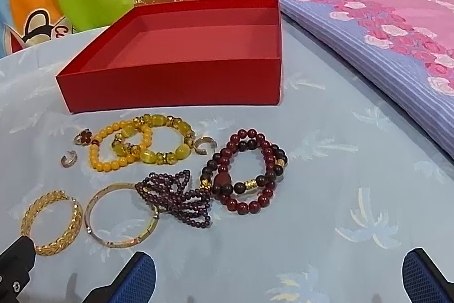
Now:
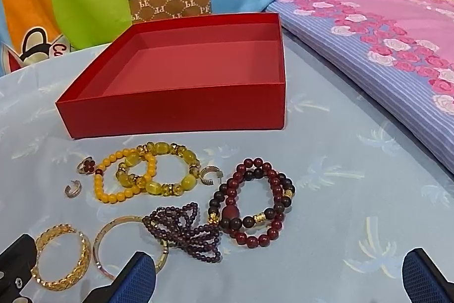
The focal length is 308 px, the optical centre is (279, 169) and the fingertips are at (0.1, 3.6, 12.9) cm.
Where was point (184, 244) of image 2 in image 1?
[175, 209]
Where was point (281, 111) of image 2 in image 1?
[277, 87]
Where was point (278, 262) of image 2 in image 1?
[268, 228]
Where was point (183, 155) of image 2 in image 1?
[179, 127]
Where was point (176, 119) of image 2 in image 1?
[173, 94]
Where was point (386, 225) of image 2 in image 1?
[378, 196]
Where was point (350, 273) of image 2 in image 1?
[341, 242]
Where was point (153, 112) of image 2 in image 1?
[151, 85]
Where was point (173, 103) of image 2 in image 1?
[171, 76]
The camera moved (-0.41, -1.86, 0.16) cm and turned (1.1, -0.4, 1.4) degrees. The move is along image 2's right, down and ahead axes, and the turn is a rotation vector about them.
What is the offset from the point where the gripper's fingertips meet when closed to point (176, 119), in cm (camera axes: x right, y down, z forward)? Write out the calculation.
Same point in image 1: (173, 94)
Lens distortion: too large to triangulate
Estimated depth ~ 28.2 cm
Right of the camera ~ -9.9 cm
Down from the camera ~ -4.8 cm
Offset = (right, down, depth) - fingertips = (-9.9, -4.8, 28.2) - (0.1, 3.6, 12.9) = (-10.0, -8.4, 15.3) cm
Between the fingers? no
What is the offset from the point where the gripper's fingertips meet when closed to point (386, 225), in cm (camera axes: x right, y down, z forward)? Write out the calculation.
Same point in image 1: (378, 196)
Lens distortion: too large to triangulate
Estimated depth ~ 21.4 cm
Right of the camera ~ 7.9 cm
Down from the camera ~ 4.1 cm
Offset = (right, down, depth) - fingertips = (7.9, 4.1, 21.4) - (0.1, 3.6, 12.9) = (7.8, 0.5, 8.5) cm
Between the fingers? no
